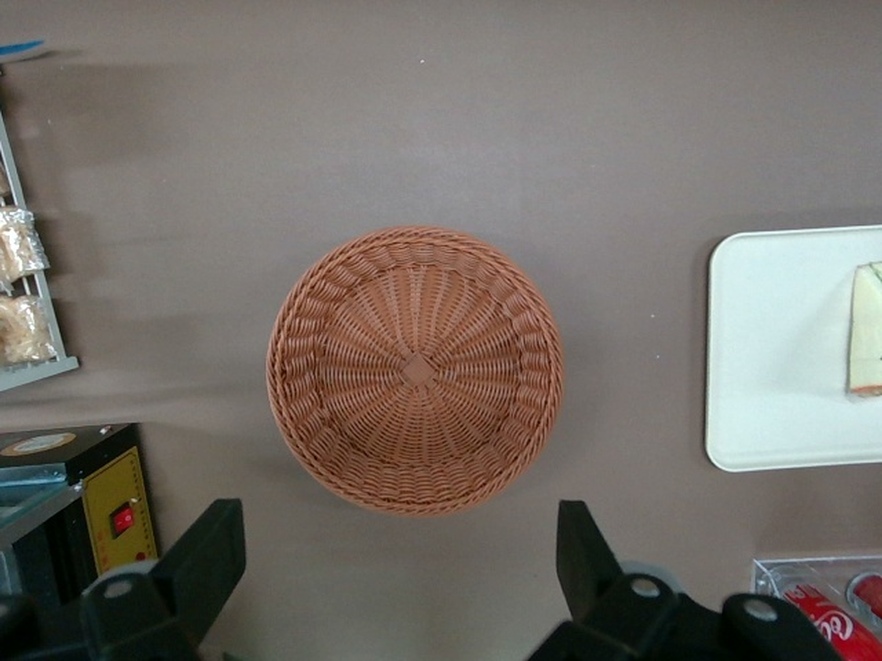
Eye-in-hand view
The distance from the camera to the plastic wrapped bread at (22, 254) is 20.5 in.
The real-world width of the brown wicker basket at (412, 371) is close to 11.3 in.
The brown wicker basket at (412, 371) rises 2.2 in from the table.
